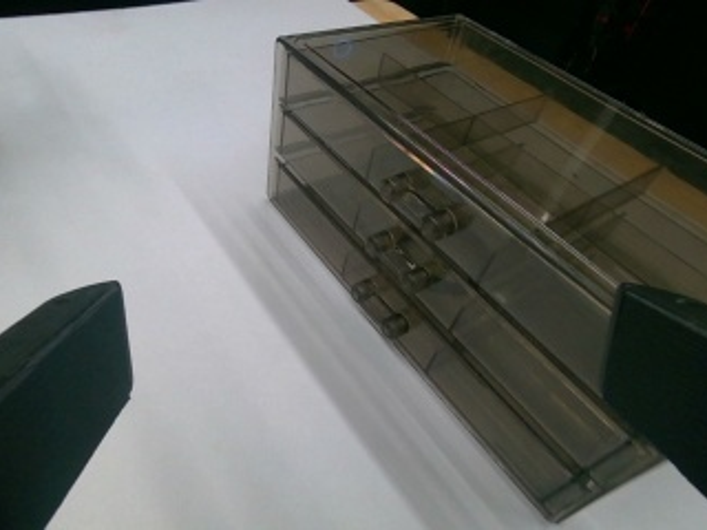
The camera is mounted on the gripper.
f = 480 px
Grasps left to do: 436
camera to the spot at pixel 317,389 distance pls Roughly 22.5 cm
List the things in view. Clear drawer organizer, white surface, two gripper fingers
Give me the depth of the spot at pixel 513,126. Roughly 27.6 cm
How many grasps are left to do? There are 436 grasps left to do.
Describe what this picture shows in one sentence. A smoky, see-through plastic organizer with three drawers sits on a white surface, with two dark gripper fingers at the left and right edges.
Range to the small drawer knob near 447,224? Roughly 18.6 cm
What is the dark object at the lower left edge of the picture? It is one of the gripper's fingers.
